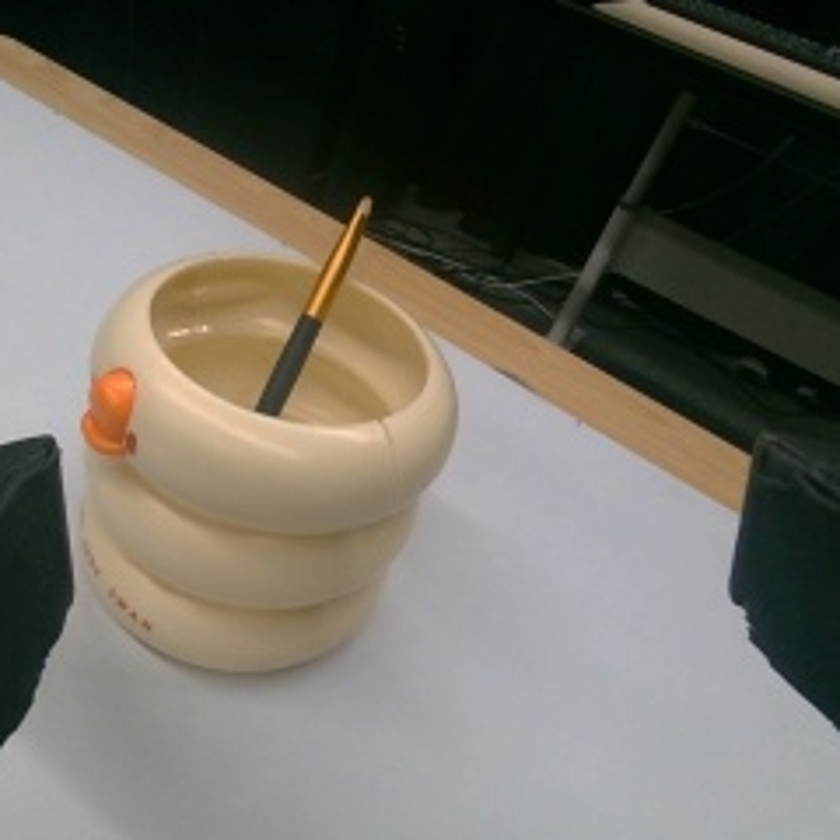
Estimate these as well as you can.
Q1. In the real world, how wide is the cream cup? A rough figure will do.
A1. ~85 mm

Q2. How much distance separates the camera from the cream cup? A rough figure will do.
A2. ~179 mm

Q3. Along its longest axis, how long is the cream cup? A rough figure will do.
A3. ~127 mm

